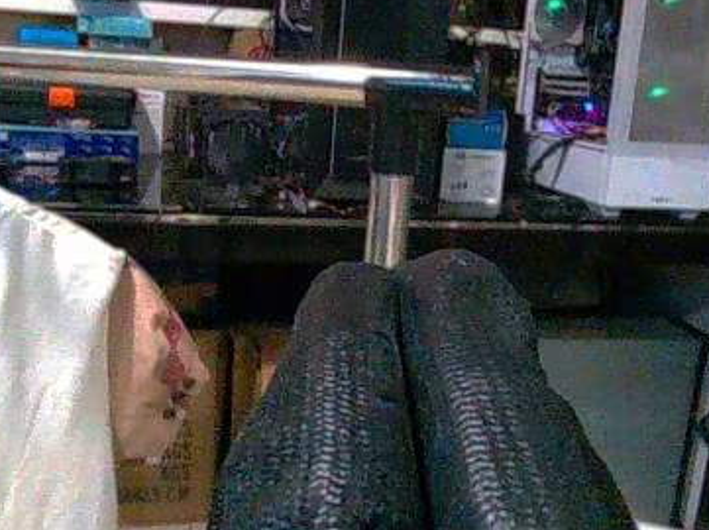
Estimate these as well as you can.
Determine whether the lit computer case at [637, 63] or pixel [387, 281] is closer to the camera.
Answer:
Pixel [387, 281]
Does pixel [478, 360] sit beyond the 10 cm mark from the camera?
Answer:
No
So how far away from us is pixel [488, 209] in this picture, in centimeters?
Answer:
128.7 cm
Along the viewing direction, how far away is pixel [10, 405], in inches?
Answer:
23.1 in
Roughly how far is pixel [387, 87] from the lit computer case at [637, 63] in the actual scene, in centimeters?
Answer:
94.9 cm
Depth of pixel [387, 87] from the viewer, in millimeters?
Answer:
403 mm
